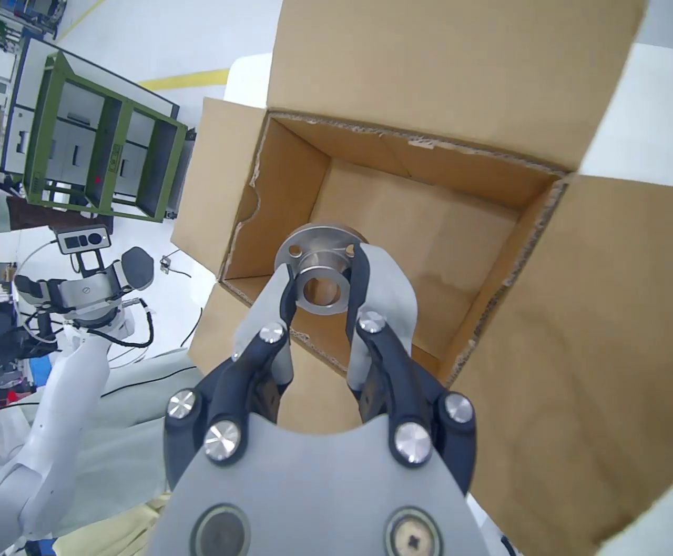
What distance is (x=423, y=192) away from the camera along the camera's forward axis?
13.85 inches

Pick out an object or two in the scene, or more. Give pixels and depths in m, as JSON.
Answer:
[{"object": "round metal flange", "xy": [320, 274], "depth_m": 0.124}]

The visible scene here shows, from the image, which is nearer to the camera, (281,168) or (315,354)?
(315,354)

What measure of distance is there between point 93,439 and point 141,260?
0.560 metres

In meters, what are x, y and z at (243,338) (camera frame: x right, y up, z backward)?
(-0.029, -0.025, -0.087)

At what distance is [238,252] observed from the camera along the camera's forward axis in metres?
0.352

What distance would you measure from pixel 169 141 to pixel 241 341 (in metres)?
1.843

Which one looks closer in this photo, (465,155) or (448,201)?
(465,155)

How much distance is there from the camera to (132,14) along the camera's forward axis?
219.6cm

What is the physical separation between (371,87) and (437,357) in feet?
1.112

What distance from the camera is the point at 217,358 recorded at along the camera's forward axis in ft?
1.092

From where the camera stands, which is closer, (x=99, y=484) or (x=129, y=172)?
(x=99, y=484)

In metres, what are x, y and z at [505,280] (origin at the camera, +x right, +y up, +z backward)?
(0.137, -0.010, -0.184)

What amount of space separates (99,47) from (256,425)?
4449mm

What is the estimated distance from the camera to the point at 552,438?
0.428 feet

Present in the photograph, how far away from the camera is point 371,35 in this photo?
0.207 meters

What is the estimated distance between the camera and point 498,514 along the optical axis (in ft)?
0.465

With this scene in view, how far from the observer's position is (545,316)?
154mm
